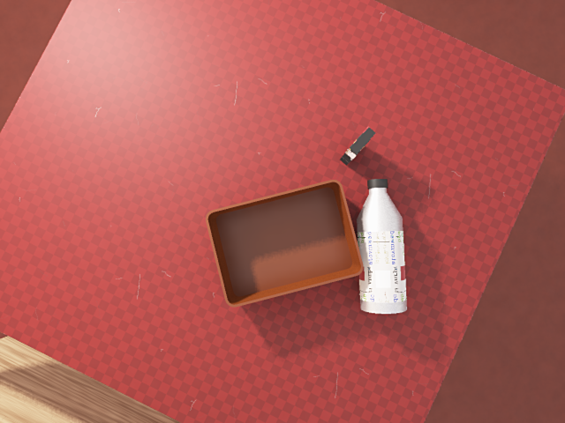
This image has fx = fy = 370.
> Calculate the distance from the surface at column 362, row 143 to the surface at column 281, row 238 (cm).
19.2
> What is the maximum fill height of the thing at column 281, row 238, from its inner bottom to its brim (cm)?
6.5
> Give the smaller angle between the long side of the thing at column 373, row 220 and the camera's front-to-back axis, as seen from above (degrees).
3
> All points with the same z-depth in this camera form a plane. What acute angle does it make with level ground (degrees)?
3
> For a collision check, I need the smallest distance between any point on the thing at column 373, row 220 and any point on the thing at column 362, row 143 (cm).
3.9
